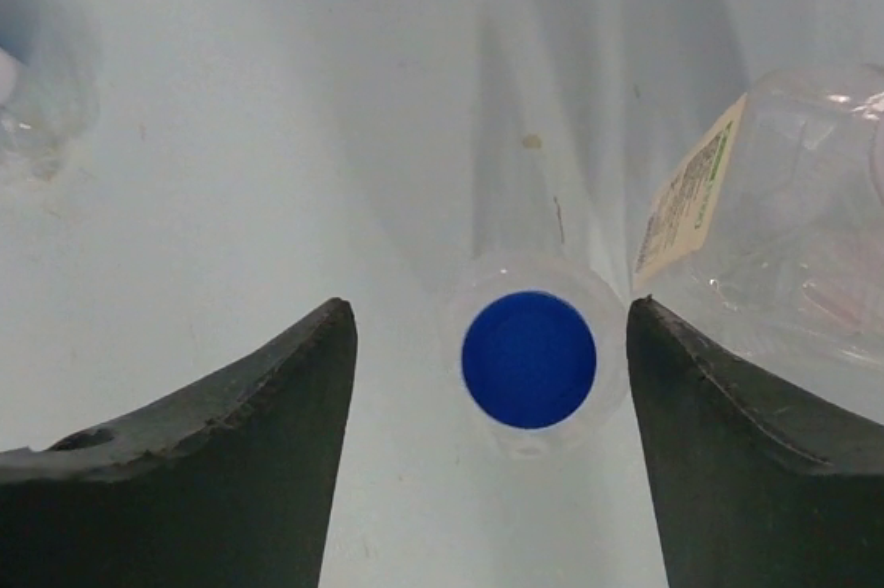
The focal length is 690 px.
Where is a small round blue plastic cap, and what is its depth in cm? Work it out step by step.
Position in the image: (530, 358)
Edges: (529, 291), (529, 428)
Apparent size = 428 - 291 = 137 px
Actual size ~ 2.9 cm
Depth = focal length * actual size / apparent size = 690 * 2.9 / 137 = 14.6 cm
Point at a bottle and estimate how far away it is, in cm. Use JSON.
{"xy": [867, 191], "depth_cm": 15.8}
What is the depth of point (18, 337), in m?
0.369
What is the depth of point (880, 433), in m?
0.077
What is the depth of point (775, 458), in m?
0.070
